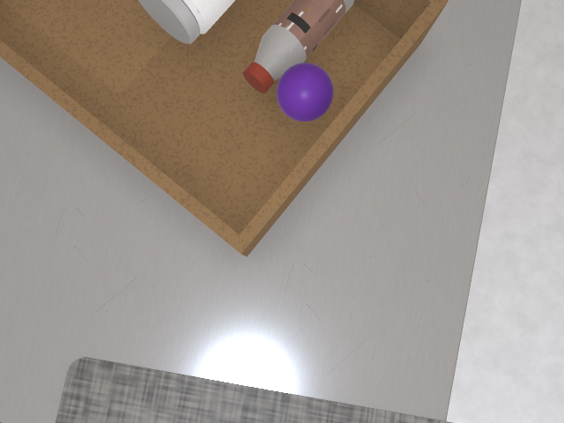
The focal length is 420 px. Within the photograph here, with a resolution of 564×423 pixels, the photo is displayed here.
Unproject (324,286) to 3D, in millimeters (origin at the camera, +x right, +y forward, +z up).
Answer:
(43, 429, -76)

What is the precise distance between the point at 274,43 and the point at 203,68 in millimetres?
89

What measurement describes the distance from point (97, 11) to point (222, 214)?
0.861 ft

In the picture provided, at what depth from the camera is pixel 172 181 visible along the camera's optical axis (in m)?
0.364

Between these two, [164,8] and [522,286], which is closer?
[164,8]

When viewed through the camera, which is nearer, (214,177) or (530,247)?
(214,177)

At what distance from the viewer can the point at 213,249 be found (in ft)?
1.416

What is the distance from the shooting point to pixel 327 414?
1.349ft

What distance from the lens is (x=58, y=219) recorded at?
1.420 feet

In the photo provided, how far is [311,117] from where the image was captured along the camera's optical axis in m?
0.415

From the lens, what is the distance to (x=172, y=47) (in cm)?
45.8

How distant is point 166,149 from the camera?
44.2 centimetres

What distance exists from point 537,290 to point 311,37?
4.018 ft

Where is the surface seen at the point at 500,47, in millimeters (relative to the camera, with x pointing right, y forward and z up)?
(240, 468, 181)

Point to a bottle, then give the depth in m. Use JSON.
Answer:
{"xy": [293, 39], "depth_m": 0.412}

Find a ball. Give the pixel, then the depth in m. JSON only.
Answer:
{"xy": [305, 92], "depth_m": 0.396}

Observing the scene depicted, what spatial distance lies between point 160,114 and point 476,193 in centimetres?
34.2

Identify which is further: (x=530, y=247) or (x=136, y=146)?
(x=530, y=247)

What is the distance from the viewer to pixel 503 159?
1351mm
